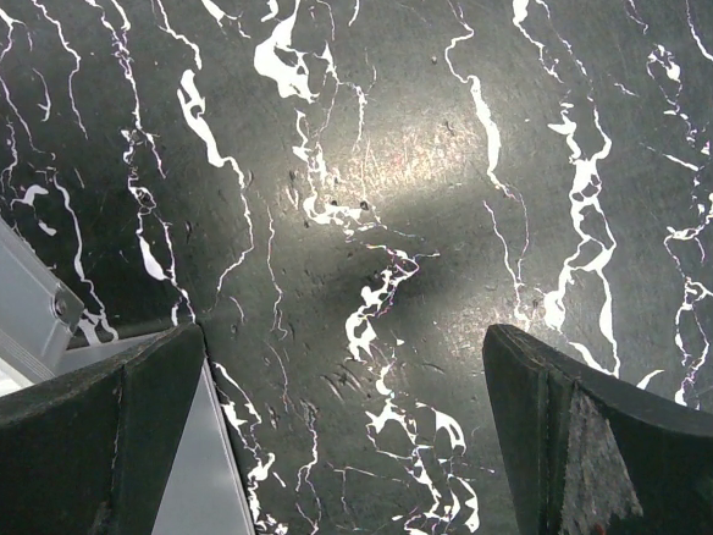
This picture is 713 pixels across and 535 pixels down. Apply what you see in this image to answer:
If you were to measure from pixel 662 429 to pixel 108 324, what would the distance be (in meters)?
0.290

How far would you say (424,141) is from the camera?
0.251m

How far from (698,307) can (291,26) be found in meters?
0.260

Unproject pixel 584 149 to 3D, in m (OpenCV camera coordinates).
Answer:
(0.117, -0.060, 0.243)

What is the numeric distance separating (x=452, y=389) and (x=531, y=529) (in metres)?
0.161

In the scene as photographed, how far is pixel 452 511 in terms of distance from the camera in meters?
0.278

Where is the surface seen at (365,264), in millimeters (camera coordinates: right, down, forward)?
(5, -2, 263)

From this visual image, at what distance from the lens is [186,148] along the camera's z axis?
264 millimetres

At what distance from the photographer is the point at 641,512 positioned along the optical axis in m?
0.066

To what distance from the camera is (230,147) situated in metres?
0.262

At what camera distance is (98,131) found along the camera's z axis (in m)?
0.268

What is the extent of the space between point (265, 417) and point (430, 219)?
14.9cm

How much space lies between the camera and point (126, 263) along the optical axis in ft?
0.909

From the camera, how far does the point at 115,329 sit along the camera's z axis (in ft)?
0.931

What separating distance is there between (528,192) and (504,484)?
0.167 m

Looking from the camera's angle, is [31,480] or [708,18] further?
[708,18]

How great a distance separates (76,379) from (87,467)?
1.9 centimetres

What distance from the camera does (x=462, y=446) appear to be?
0.272 m

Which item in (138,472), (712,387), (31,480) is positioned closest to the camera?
(31,480)

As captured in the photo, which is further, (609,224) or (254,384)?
(254,384)

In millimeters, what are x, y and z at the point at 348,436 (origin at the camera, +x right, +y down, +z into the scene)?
(-5, 99, 278)

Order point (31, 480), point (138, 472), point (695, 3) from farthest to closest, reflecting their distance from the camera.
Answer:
point (695, 3), point (138, 472), point (31, 480)

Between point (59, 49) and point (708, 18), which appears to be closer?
point (708, 18)
